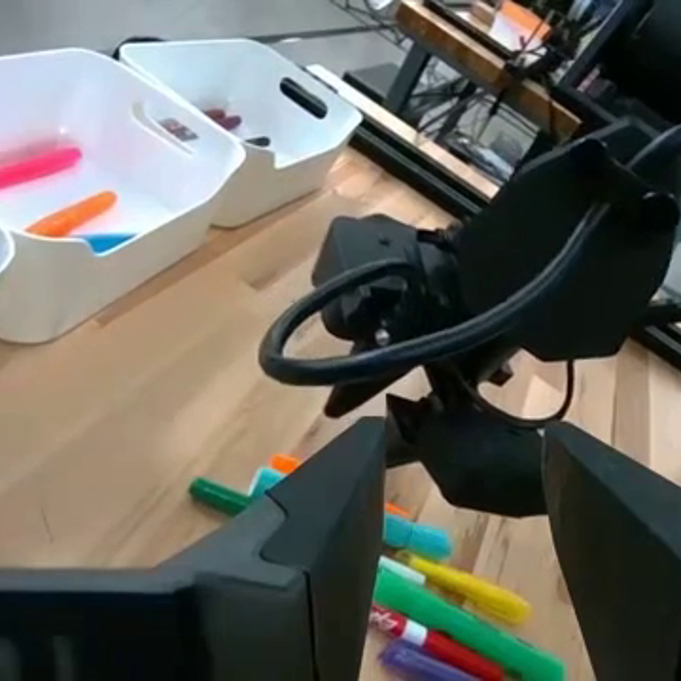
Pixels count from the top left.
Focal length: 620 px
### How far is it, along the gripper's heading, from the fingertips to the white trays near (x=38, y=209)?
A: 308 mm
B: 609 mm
A

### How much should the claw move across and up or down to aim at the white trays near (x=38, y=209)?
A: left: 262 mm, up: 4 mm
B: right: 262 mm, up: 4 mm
A

